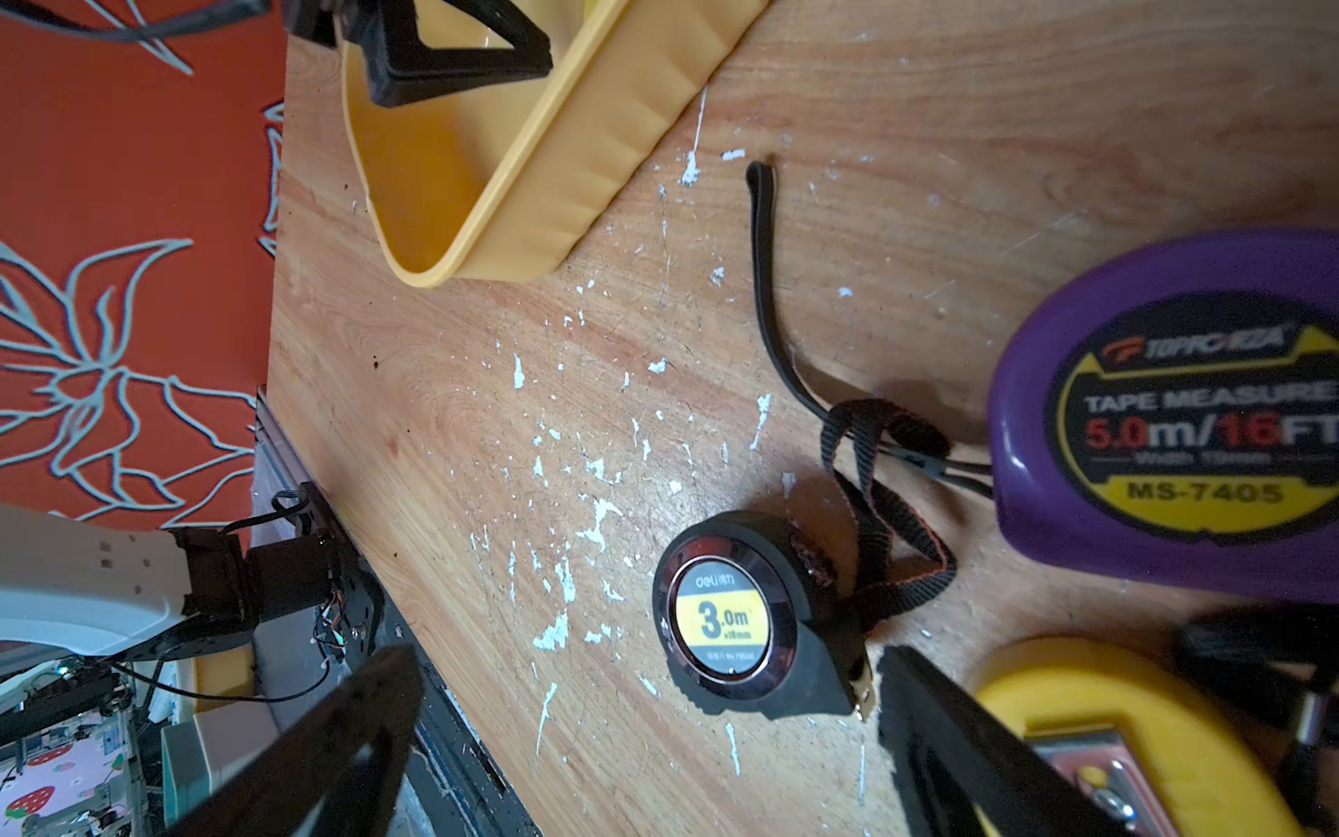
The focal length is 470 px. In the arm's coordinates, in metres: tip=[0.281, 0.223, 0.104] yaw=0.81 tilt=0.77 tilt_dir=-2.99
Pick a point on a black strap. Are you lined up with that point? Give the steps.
Black strap: at (890, 588)
Spot straight below the gripper: (772, 587)
Offset right in the picture ≈ 0.026 m
Offset up in the picture ≈ -0.003 m
Picture right, in the arm's axes = (cos(yaw), sin(yaw)) = (cos(0.81), sin(0.81)) = (0.689, 0.724)
Picture up, in the arm's axes = (-sin(yaw), cos(yaw)) = (-0.724, 0.689)
Move = offset right · picture right + offset up · picture up = 0.026 · (0.689, 0.724) + (-0.003) · (-0.724, 0.689) = (0.020, 0.017) m
New position = tip + move = (0.281, 0.223) + (0.020, 0.017) = (0.301, 0.240) m
Length of the move = √(0.020² + 0.017²) = 0.026 m
Lined up (within 0.02 m)? 0.026 ≥ 0.02, so no
